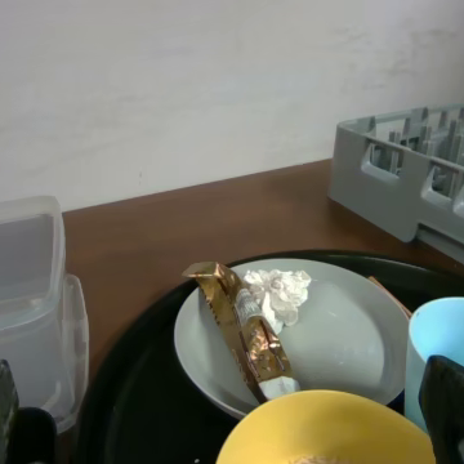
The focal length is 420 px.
In this picture, the yellow bowl at column 328, row 425 is positioned, with respect to the gold-brown wrapper, to the right.
In the image, the sideways direction away from the grey plate at column 344, row 342 for the gripper is left.
the depth move for the yellow bowl at column 328, row 425 to reach the grey plate at column 344, row 342, relative to the camera, is farther
The vertical direction in the picture that takes the gold-brown wrapper to the yellow bowl at column 328, row 425 is down.
